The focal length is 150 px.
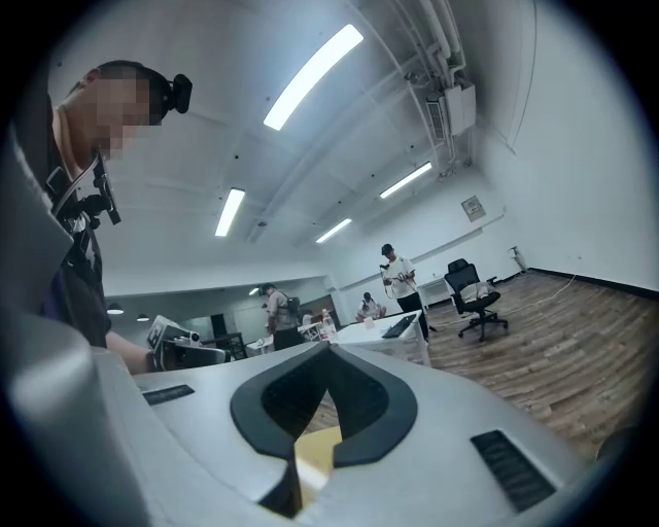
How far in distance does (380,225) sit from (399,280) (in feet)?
10.635

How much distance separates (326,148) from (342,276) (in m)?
4.669

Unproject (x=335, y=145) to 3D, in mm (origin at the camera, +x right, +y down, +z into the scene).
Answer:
(138, -2054, 2384)

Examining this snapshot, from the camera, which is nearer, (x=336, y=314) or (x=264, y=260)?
(x=264, y=260)

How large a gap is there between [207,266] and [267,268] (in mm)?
1797

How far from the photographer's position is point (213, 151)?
6.739ft

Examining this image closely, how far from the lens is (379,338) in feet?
3.656

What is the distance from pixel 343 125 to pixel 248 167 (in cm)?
194.3

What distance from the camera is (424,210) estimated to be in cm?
411.2

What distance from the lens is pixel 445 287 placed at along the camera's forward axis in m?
3.717

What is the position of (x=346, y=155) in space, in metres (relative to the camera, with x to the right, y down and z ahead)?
(0.401, -2.211, 2.883)

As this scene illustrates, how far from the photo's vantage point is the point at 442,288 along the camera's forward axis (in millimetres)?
3780

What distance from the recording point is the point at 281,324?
2.530 meters

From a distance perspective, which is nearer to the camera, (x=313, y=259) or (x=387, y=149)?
(x=387, y=149)

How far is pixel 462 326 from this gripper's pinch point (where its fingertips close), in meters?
3.186

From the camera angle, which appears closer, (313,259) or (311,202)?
(311,202)

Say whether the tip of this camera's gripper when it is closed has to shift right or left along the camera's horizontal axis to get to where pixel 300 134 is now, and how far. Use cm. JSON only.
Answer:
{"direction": "left", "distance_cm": 47.2}

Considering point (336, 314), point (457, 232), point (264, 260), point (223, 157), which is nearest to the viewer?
point (223, 157)

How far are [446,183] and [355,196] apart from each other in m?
2.777

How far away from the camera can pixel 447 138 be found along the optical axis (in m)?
2.252

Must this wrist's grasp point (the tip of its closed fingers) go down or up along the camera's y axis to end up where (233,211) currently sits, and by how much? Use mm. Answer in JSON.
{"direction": "up", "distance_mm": 910}

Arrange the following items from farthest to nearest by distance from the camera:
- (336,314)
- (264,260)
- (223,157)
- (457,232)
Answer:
(336,314) → (264,260) → (457,232) → (223,157)

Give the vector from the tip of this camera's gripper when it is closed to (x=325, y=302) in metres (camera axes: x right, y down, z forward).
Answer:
(-0.058, 1.709, 6.465)

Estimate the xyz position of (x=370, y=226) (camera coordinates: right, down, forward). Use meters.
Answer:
(1.528, -1.229, 5.374)

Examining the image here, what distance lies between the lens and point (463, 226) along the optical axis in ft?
11.197

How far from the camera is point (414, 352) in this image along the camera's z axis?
2.098m

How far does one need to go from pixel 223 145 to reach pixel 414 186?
479.5 centimetres
